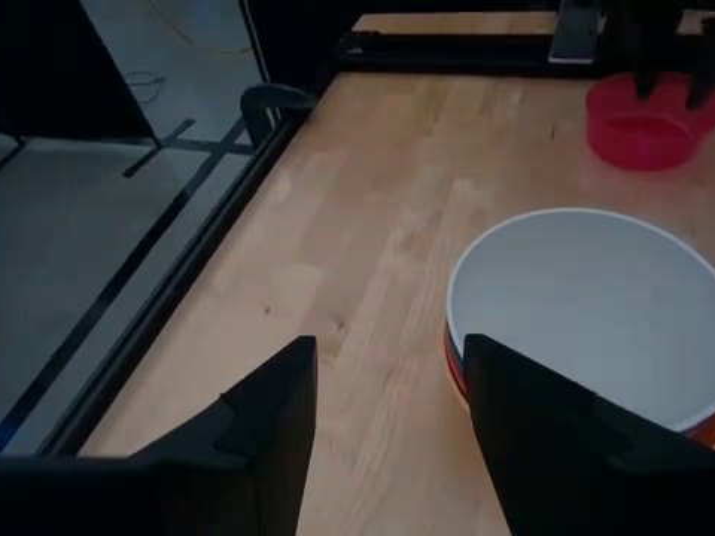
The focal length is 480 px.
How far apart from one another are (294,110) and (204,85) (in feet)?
6.838

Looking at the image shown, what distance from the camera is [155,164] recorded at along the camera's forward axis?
205.1 centimetres

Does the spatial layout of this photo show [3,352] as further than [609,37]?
Yes

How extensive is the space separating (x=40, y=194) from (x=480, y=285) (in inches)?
90.05

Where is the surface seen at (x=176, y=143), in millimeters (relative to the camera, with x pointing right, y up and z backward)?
(-809, 555, -2129)

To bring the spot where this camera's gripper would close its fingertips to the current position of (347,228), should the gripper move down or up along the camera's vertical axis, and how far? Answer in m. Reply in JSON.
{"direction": "up", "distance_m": 0.059}

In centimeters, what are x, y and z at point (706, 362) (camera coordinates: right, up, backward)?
(17.9, -4.9, -25.0)

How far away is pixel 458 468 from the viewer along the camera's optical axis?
0.322m

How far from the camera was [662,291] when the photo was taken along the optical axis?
0.952ft

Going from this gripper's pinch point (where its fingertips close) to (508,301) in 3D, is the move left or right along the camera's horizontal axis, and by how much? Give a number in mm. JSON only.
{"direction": "right", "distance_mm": 91}

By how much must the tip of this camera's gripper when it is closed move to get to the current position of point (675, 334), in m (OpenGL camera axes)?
(0.174, -0.018, -0.167)

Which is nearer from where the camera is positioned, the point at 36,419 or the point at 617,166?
the point at 617,166

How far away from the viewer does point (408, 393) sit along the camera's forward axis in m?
0.362

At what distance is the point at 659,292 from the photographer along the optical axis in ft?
0.956

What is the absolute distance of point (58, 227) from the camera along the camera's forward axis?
6.155ft

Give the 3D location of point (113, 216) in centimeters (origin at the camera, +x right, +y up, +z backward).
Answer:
(-96.2, 20.3, -187.0)

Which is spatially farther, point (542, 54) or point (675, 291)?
point (542, 54)

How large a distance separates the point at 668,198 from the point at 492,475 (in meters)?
0.456

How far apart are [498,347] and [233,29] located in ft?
10.312

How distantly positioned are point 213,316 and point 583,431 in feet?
1.325

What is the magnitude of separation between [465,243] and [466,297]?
16.1 cm

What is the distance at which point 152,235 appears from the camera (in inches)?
69.55

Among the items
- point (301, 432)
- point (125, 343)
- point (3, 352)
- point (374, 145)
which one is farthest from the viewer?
point (3, 352)

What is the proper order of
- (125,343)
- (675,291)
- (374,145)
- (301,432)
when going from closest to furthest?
(301,432)
(675,291)
(125,343)
(374,145)

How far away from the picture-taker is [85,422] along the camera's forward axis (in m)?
0.370

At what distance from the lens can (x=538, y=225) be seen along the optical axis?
314 millimetres

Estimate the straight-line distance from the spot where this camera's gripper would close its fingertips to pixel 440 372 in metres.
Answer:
0.272
